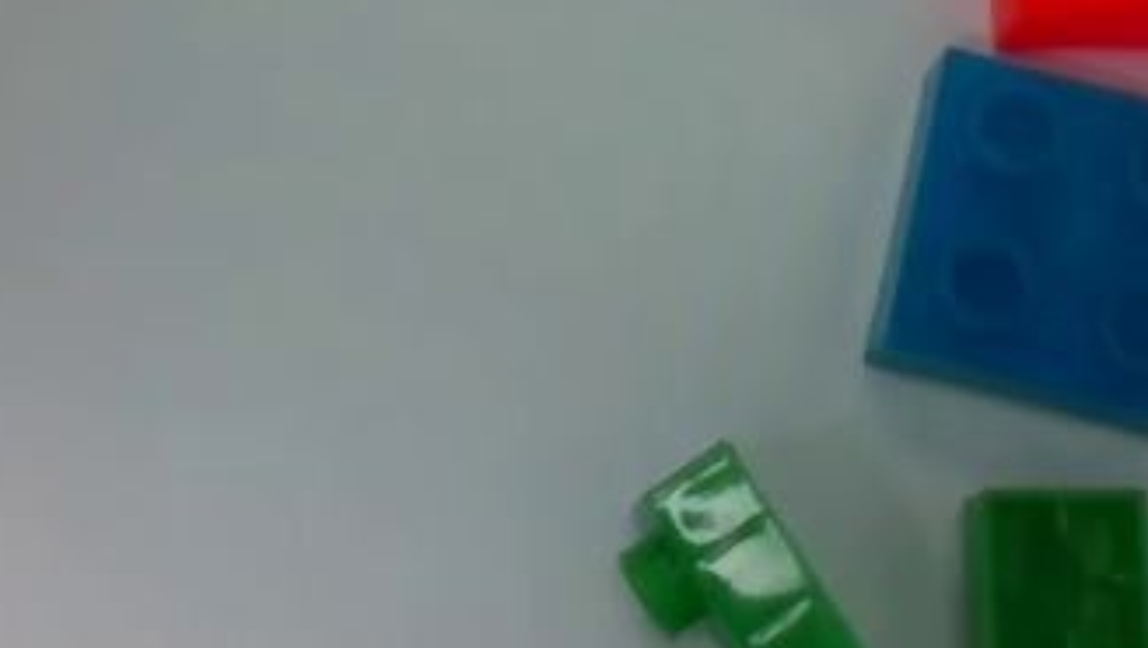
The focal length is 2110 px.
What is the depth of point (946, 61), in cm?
20.7
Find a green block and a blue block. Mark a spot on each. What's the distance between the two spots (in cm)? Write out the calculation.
Green block: pixel (715, 555), depth ~ 19.4 cm
Blue block: pixel (1065, 204), depth ~ 20.5 cm
Difference across the image ~ 4.7 cm
Depth difference = 20.5 - 19.4 = 1.1 cm
Distance = sqrt(difference across the image**2 + depth difference**2) = sqrt(4.7**2 + 1.1**2) = 4.8 cm
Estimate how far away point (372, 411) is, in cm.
20.4
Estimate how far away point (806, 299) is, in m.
0.210
